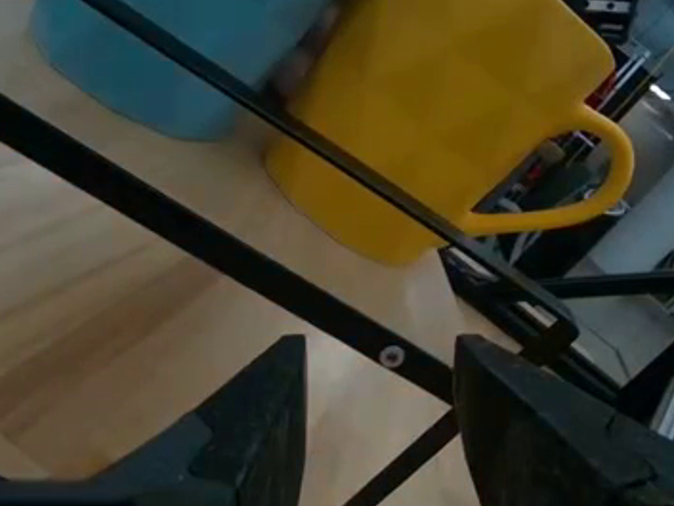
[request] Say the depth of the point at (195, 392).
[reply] 32.7 cm.
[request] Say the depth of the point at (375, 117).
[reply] 19.4 cm.
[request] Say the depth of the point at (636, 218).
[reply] 504.5 cm.
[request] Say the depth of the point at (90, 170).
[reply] 15.2 cm.
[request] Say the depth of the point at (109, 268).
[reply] 36.2 cm.
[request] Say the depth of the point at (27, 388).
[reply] 26.2 cm.
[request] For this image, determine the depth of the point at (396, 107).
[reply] That's 19.2 cm.
